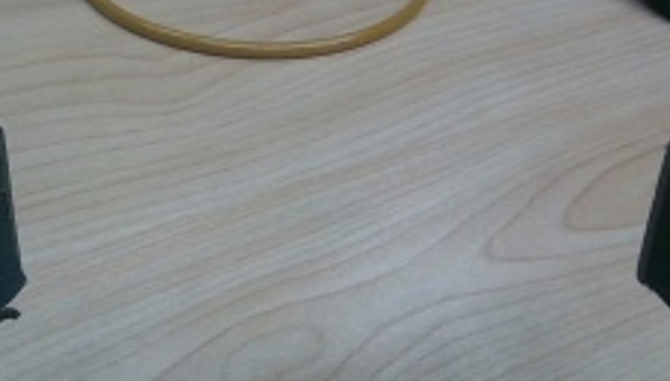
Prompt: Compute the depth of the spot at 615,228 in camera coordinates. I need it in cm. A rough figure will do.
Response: Roughly 19 cm from the viewpoint.

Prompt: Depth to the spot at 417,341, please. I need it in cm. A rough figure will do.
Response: Its depth is about 16 cm.

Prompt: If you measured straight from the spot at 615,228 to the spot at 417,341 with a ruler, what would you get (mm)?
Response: Around 73 mm, point to point.

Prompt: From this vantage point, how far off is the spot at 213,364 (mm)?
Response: 143 mm or so.

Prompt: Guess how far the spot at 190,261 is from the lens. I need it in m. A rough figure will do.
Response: Maybe 0.16 m.

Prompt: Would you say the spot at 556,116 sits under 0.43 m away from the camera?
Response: yes

